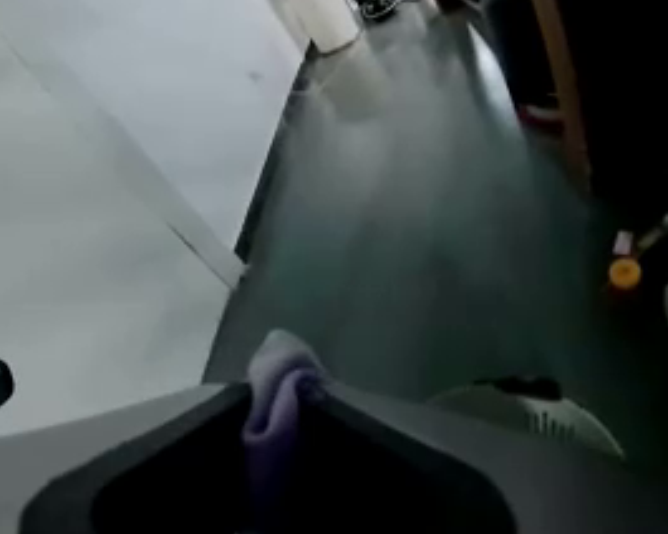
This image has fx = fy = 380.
**Question:** Is the point at (288, 328) nearer the camera than the point at (462, 71) is?
**Answer:** Yes

**Question:** What is the depth value of the point at (172, 129)?
**Answer:** 126 cm, roughly.

**Question:** Which object lies further away from the lens, the point at (344, 18) or the point at (147, 243)?
**Answer:** The point at (344, 18) is further.

